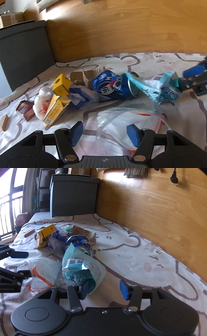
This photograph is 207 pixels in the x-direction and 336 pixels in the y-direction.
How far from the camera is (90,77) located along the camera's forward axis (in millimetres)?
357

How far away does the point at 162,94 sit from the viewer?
0.184m

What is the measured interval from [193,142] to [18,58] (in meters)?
0.718

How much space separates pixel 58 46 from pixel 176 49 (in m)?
0.663

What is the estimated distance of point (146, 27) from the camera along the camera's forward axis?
0.465 m

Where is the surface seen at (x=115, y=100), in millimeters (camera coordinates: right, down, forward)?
(26, 38, 257)

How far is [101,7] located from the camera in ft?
1.609

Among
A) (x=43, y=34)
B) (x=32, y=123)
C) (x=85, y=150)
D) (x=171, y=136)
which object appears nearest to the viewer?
(x=171, y=136)

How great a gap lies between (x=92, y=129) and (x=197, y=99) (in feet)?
0.744

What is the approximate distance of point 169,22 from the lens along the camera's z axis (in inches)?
16.17

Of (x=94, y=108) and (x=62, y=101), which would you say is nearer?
(x=62, y=101)

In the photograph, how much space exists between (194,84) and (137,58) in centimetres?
37.7

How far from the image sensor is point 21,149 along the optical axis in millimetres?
54

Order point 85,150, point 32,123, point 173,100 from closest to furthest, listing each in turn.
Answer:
point 85,150
point 173,100
point 32,123

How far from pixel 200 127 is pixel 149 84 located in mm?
118

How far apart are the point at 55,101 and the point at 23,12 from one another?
3.112ft

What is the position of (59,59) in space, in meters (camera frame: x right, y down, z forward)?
(-0.288, -0.169, 0.726)

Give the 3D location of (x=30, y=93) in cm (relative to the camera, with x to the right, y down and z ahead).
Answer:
(-31.9, 3.3, 43.7)

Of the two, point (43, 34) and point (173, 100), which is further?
point (43, 34)

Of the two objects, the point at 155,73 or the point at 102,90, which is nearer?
the point at 102,90

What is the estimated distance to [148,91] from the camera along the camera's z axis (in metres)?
0.193

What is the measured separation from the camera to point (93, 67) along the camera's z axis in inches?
21.18

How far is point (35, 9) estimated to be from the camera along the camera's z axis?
60.8 cm
